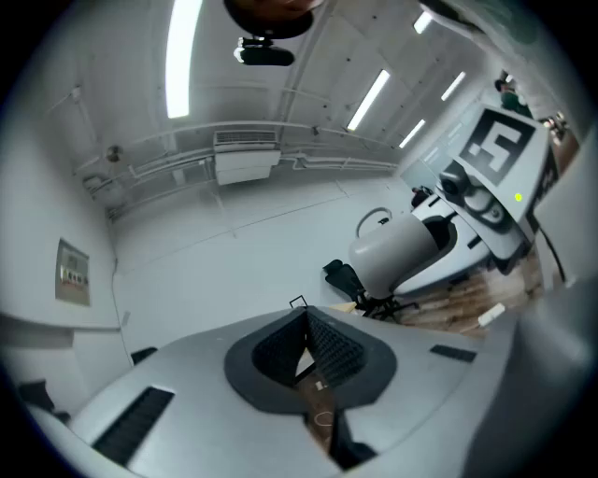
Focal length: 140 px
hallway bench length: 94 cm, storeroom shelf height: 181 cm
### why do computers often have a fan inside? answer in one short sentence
the fan moves air through to keep the parts from overheating.

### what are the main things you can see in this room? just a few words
ceiling lights, wall unit, chair, white walls, wood floor

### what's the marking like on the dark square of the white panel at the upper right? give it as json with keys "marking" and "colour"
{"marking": "blocky angular shape", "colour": "white"}

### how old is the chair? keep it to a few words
can't tell from the photo

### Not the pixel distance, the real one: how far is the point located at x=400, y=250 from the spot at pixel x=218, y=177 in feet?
About 6.8 feet.

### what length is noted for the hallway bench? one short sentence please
the hallway bench is noted as 94 cm long.

